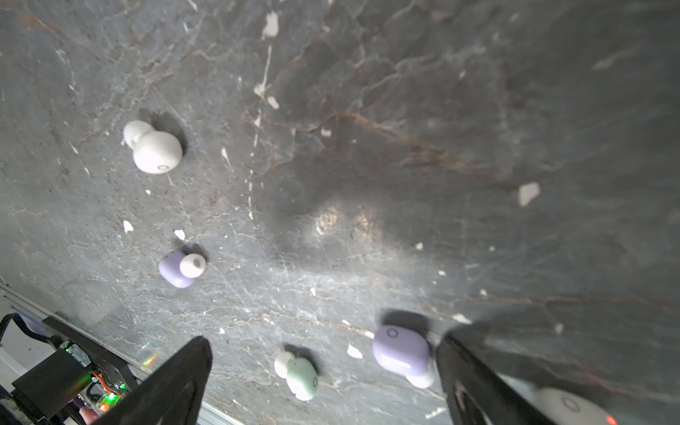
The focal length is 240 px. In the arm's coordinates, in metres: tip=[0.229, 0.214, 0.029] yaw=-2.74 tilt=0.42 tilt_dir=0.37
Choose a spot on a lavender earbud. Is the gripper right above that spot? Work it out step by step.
Lavender earbud: pixel (401, 353)
Where the gripper would land: (340, 310)
Error right in the picture ≈ 0.029 m
Error up in the picture ≈ 0.000 m
Picture right, in the arm's axes = (cos(yaw), sin(yaw)) = (cos(-2.74), sin(-2.74)) = (-0.920, -0.391)
Picture up, in the arm's axes = (-sin(yaw), cos(yaw)) = (0.391, -0.920)
Move = error right * picture right + error up * picture up = 0.029 * (-0.920, -0.391) + 0.000 * (0.391, -0.920) = (-0.027, -0.011) m
New position = tip + move = (0.229, 0.214) + (-0.027, -0.011) = (0.202, 0.203) m
Distance to move = sqrt((-0.027)^2 + (-0.011)^2) = 0.029 m
Lined up (within 0.02 m)? 0.029 >= 0.02, so no
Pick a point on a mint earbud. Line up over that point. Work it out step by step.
Mint earbud: pixel (301, 373)
Where the gripper would land: (340, 310)
Error right in the picture ≈ -0.018 m
Error up in the picture ≈ -0.042 m
Picture right, in the arm's axes = (cos(yaw), sin(yaw)) = (cos(-2.74), sin(-2.74)) = (-0.920, -0.391)
Picture up, in the arm's axes = (-sin(yaw), cos(yaw)) = (0.391, -0.920)
Move = error right * picture right + error up * picture up = -0.018 * (-0.920, -0.391) + (-0.042) * (0.391, -0.920) = (0.000, 0.046) m
New position = tip + move = (0.229, 0.214) + (0.000, 0.046) = (0.229, 0.260) m
Distance to move = sqrt(0.000^2 + 0.046^2) = 0.046 m
Lined up already (within 0.02 m)? 0.046 >= 0.02, so no
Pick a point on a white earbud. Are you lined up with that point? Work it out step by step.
White earbud: pixel (152, 147)
Where the gripper would land: (340, 310)
Error right in the picture ≈ -0.078 m
Error up in the picture ≈ 0.066 m
Picture right, in the arm's axes = (cos(yaw), sin(yaw)) = (cos(-2.74), sin(-2.74)) = (-0.920, -0.391)
Picture up, in the arm's axes = (-sin(yaw), cos(yaw)) = (0.391, -0.920)
Move = error right * picture right + error up * picture up = -0.078 * (-0.920, -0.391) + 0.066 * (0.391, -0.920) = (0.098, -0.030) m
New position = tip + move = (0.229, 0.214) + (0.098, -0.030) = (0.327, 0.184) m
Distance to move = sqrt(0.098^2 + (-0.030)^2) = 0.102 m
Lined up (within 0.02 m)? 0.102 >= 0.02, so no
